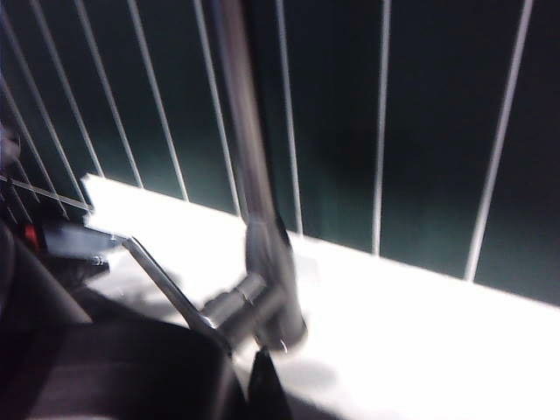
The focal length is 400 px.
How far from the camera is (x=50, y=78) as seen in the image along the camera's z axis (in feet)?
1.60

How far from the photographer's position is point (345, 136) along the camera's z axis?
0.31 meters

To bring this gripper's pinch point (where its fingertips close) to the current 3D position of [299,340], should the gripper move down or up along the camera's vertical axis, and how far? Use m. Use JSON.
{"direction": "down", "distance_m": 0.082}

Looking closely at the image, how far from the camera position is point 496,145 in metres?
0.26

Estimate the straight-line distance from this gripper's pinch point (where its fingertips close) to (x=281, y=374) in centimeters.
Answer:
26.1

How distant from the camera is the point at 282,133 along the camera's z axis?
34.3 centimetres

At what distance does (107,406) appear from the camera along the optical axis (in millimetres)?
64

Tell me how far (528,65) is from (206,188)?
31.6 centimetres

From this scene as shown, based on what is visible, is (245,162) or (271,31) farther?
(271,31)

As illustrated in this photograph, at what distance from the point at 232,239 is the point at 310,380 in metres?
0.17

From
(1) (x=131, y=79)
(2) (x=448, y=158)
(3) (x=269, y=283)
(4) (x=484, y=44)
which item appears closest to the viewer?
(4) (x=484, y=44)

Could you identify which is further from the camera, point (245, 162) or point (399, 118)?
point (399, 118)

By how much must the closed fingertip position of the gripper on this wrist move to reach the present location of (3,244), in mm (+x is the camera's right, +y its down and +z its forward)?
(-60, -28, 2)

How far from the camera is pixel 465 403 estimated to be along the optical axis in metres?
0.30

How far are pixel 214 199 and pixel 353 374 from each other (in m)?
0.23

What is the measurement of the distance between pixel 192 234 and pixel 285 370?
209 mm

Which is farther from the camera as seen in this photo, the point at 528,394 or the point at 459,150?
the point at 528,394

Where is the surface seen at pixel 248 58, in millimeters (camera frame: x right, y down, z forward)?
(-20, -85, 226)

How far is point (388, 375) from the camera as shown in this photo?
32.4 cm

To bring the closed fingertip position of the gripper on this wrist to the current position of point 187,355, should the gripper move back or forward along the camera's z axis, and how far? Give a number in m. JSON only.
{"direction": "back", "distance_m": 0.018}

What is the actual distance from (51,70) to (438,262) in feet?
1.58

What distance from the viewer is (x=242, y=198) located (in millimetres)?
281

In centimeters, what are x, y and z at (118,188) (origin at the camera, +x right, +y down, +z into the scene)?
(-22.1, -2.7, 52.9)

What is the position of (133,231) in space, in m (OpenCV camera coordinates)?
(-0.202, 0.030, 0.532)

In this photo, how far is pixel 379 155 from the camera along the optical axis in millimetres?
306

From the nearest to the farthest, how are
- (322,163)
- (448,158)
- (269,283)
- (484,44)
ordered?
(484,44)
(448,158)
(269,283)
(322,163)

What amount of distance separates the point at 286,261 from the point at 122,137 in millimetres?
283
